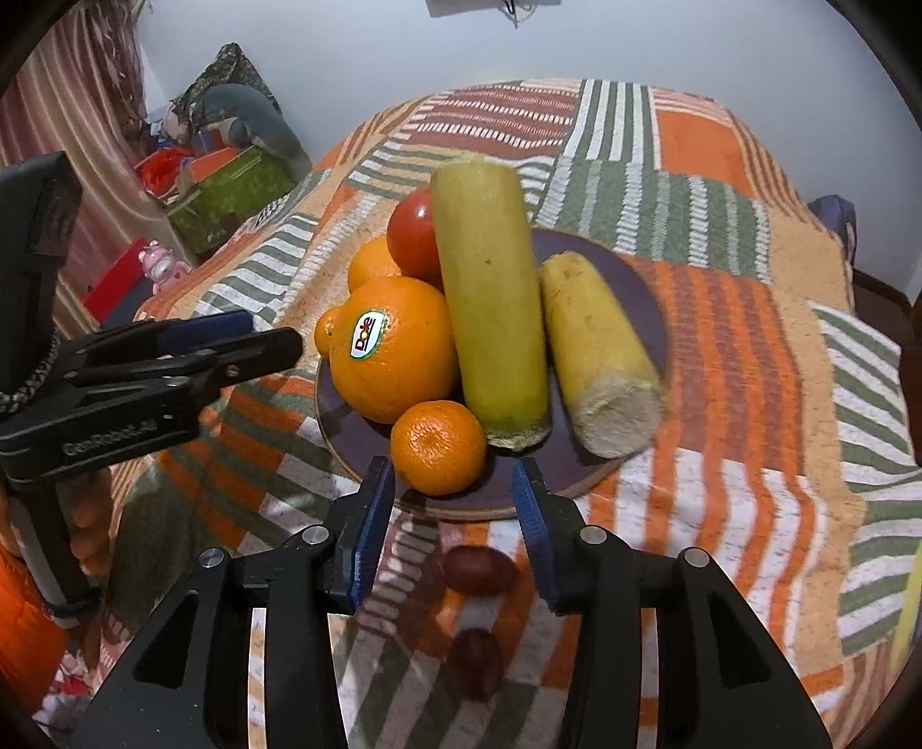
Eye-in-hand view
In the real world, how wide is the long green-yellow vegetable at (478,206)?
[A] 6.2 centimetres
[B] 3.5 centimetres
B
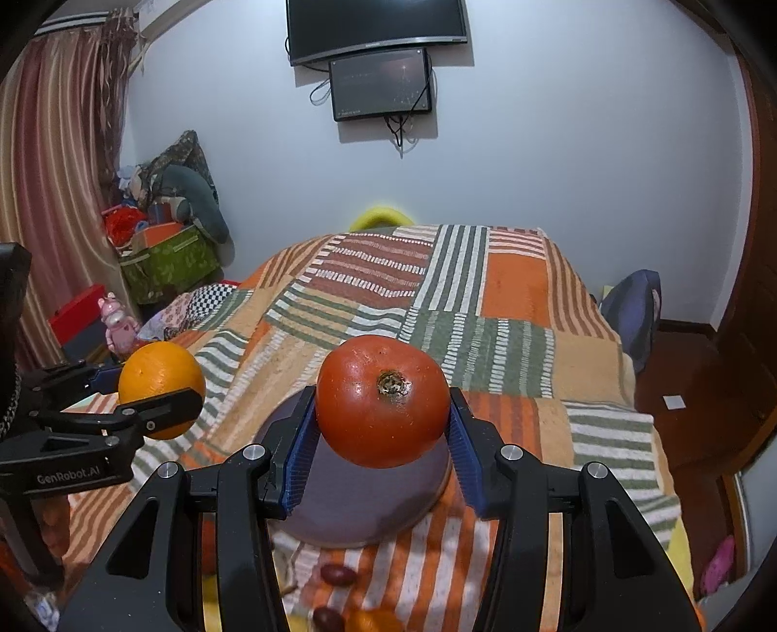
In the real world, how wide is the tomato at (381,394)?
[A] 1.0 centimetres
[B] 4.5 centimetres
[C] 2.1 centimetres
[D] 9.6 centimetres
B
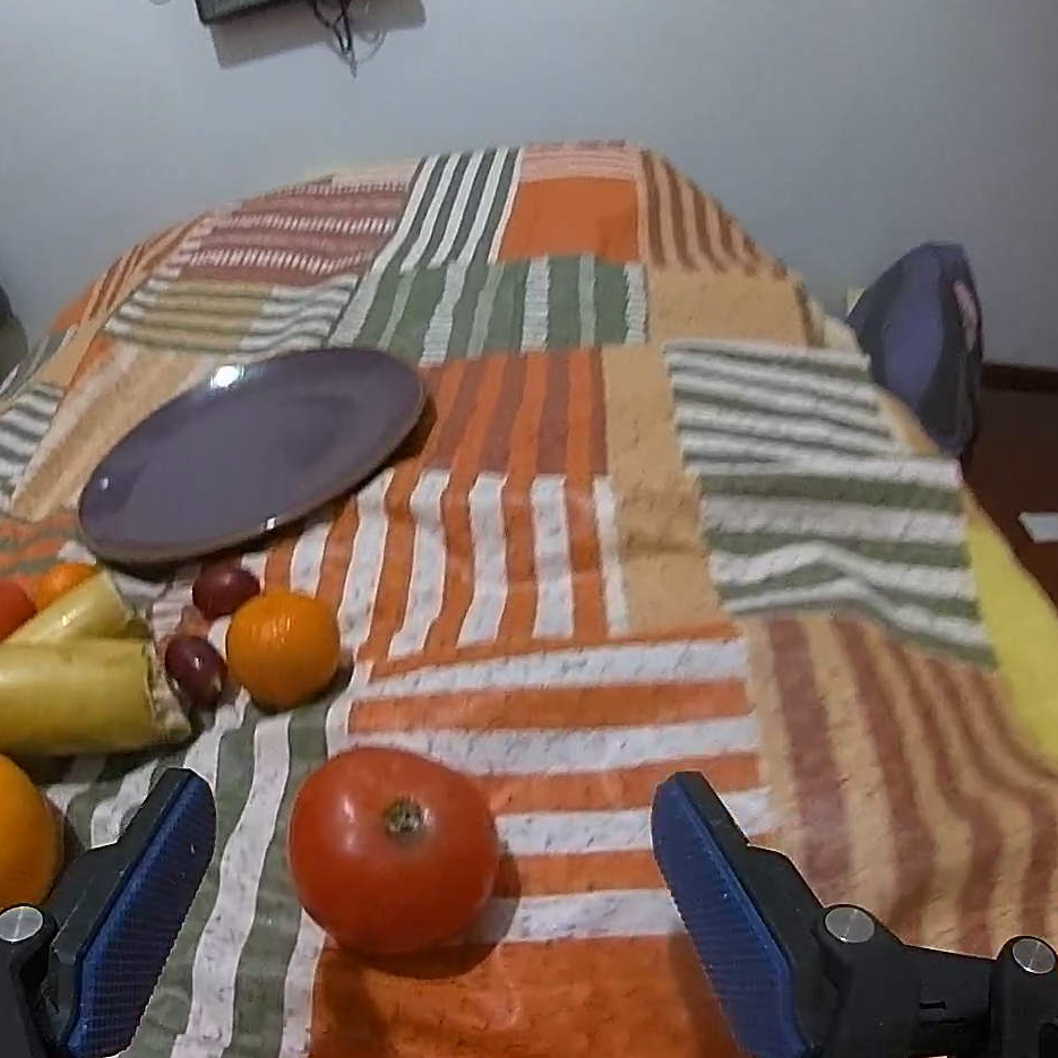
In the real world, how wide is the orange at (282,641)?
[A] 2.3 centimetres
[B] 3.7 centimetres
B
